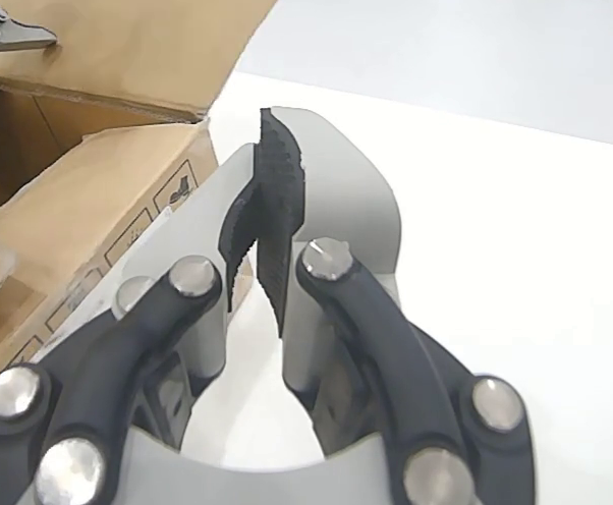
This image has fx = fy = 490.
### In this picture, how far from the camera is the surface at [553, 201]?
40.9 cm

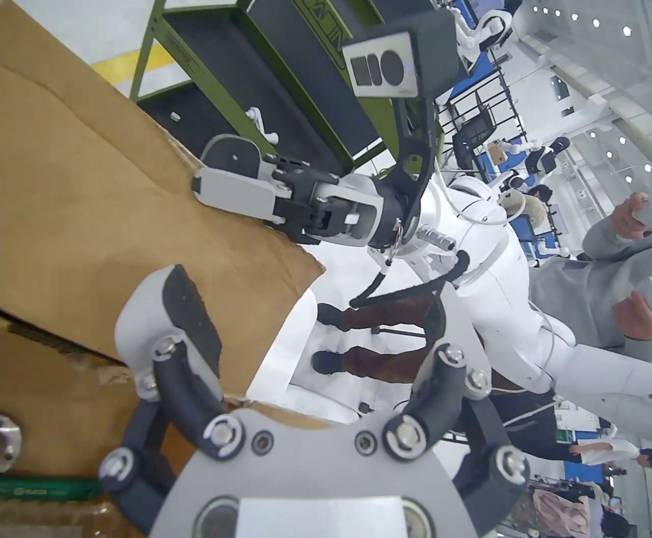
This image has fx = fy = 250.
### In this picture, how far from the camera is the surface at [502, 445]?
6.5 cm

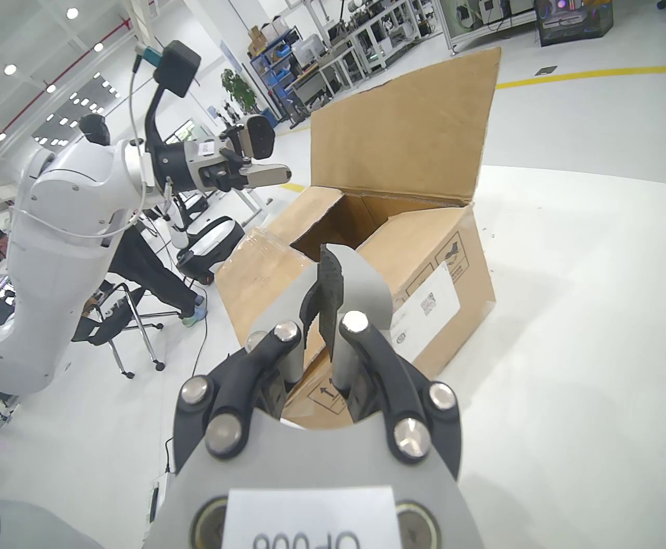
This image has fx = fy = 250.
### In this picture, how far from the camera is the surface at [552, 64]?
158.0 cm

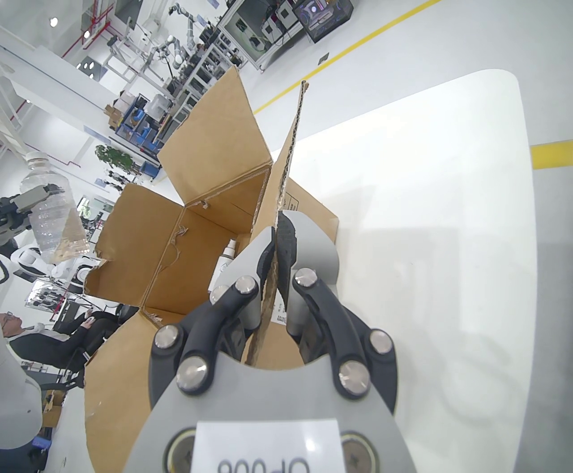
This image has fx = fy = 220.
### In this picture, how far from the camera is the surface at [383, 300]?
26.3 cm

